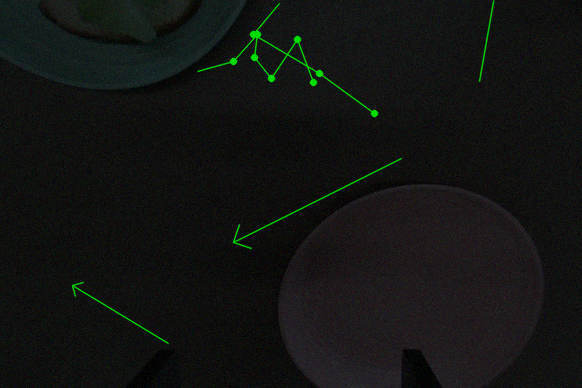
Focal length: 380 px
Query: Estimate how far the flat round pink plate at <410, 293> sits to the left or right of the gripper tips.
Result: Right: 0.09 m
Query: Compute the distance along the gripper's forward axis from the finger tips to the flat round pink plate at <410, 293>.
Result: 0.14 m
